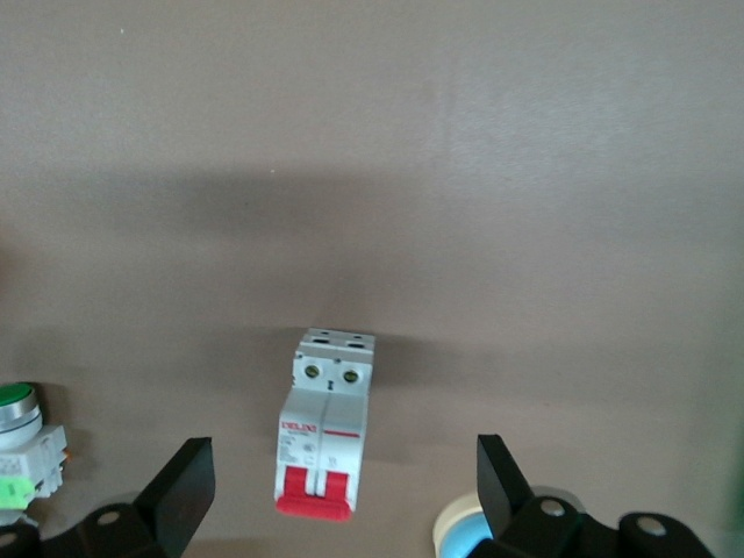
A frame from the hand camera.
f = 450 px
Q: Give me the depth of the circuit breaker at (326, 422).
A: Roughly 0.190 m.
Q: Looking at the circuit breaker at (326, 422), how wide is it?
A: Roughly 0.037 m.
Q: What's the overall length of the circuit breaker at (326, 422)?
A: Roughly 0.089 m.
